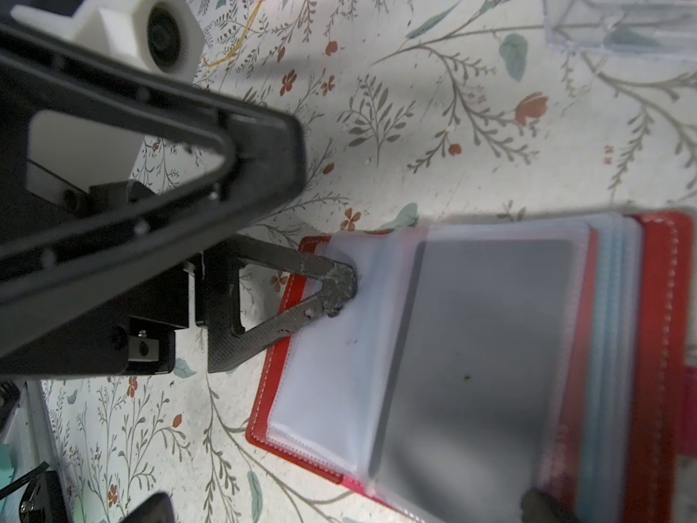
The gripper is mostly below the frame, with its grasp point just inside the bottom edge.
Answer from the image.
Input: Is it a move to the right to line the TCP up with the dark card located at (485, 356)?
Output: yes
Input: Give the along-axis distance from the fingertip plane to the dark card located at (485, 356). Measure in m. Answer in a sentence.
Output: The approach depth from the fingertips to the dark card located at (485, 356) is about 0.039 m.
